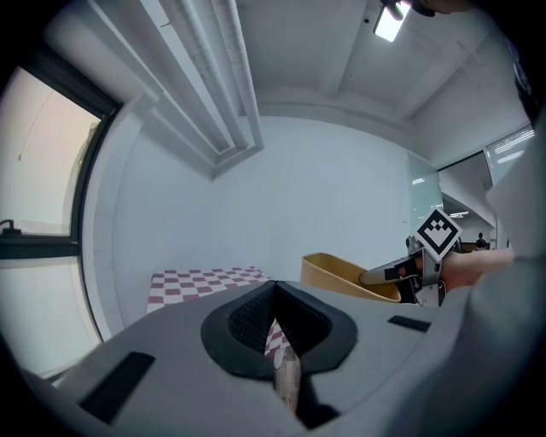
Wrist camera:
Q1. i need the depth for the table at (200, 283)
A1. 2.2 ft.

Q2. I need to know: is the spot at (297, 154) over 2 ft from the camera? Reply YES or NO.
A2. YES.

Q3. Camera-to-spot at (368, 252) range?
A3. 3.7 ft.

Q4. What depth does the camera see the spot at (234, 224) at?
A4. 4.1 ft.

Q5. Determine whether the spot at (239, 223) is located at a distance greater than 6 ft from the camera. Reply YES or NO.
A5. NO.

